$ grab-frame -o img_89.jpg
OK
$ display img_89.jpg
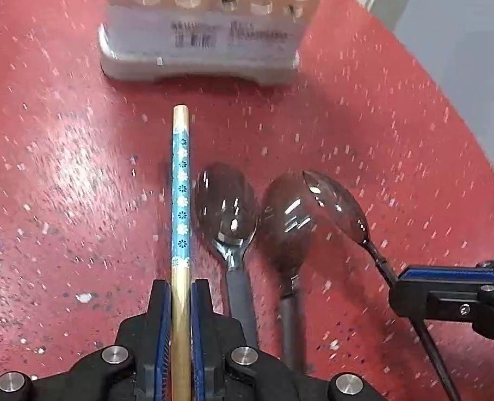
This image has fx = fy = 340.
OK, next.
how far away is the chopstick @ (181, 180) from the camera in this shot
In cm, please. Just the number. 14.4
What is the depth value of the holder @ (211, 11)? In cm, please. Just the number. 18.7
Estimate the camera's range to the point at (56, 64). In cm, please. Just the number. 21.1
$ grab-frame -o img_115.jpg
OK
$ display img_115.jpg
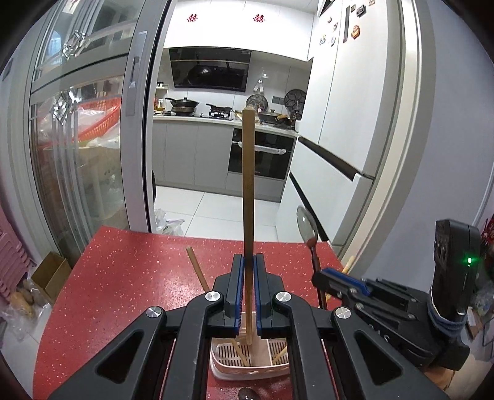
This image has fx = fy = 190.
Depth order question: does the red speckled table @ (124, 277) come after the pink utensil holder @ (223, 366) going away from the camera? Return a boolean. true
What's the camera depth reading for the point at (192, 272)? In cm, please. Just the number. 42.3
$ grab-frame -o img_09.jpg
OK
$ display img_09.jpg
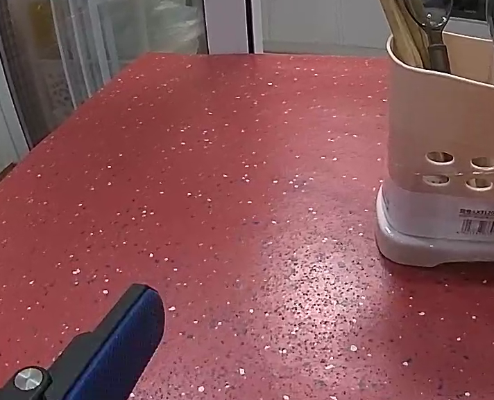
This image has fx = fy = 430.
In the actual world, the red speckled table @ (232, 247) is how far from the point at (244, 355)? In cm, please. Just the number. 8.7
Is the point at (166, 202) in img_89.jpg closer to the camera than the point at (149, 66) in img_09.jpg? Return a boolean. true
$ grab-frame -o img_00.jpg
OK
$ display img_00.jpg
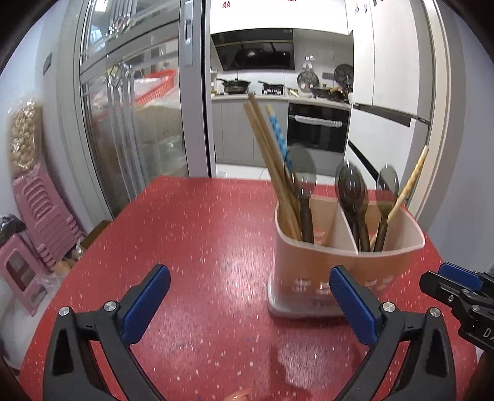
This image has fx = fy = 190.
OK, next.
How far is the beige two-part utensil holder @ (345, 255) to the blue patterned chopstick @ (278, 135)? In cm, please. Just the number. 13.4
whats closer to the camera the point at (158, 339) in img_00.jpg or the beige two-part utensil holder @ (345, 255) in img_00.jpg beige two-part utensil holder @ (345, 255) in img_00.jpg
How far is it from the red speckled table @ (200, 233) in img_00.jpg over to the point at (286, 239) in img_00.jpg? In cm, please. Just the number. 23.5
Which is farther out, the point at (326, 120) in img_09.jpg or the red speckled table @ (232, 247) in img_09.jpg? point at (326, 120) in img_09.jpg
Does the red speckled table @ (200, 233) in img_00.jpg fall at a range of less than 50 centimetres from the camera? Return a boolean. true
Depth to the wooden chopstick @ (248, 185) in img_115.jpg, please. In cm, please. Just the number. 9.4
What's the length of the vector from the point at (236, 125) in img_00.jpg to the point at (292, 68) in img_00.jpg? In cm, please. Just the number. 101.3
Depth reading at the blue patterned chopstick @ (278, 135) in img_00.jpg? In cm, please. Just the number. 18.6
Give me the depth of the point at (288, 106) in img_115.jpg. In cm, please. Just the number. 200.8
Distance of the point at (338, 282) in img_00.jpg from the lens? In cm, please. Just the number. 9.4
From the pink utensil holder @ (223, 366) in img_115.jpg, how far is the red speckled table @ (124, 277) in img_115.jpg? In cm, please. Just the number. 32.9
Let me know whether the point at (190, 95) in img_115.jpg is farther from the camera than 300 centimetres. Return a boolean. false
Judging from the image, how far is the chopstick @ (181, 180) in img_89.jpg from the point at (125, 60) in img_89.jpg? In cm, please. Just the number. 11.5
